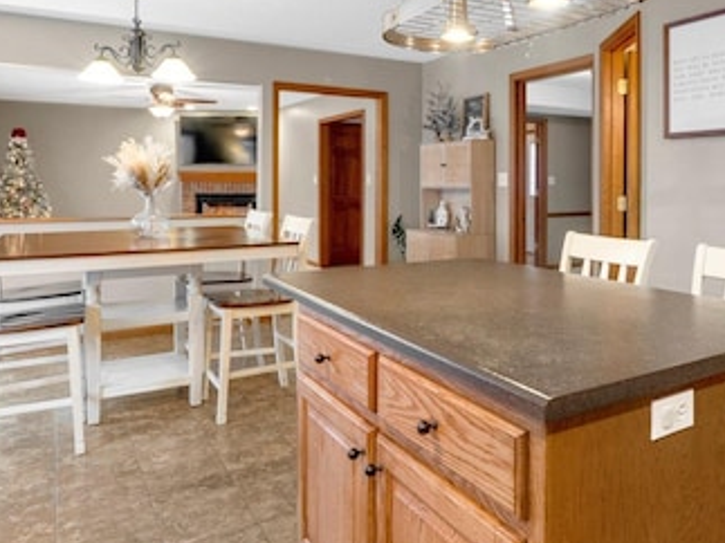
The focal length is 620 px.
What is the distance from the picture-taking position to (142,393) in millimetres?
3723

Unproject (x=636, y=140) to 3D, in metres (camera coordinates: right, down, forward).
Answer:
(1.51, -0.72, 3.18)

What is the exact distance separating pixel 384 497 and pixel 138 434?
2.12m

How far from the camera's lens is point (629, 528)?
1035mm

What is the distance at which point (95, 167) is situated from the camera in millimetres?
9093

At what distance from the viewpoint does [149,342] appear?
15.7ft

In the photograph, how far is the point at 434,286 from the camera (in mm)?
1791

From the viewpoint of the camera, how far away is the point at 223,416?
128 inches

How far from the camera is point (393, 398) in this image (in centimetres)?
133

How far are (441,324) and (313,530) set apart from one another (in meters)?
0.81

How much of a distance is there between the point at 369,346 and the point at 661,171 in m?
2.08

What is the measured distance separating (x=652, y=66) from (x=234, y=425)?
2697mm

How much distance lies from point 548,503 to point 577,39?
12.3 ft

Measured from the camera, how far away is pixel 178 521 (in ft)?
7.86

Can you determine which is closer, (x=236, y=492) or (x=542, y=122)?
(x=236, y=492)

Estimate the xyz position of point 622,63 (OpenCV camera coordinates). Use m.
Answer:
(1.67, -1.32, 3.65)

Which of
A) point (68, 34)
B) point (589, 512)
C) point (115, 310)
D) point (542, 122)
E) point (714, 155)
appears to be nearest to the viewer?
point (589, 512)

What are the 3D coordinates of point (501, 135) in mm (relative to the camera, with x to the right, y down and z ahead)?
(1153, -1117, 4880)

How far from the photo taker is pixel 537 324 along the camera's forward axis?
4.34ft

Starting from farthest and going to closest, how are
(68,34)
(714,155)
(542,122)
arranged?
(542,122), (68,34), (714,155)

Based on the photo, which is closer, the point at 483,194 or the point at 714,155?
the point at 714,155

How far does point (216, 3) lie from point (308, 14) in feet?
1.99
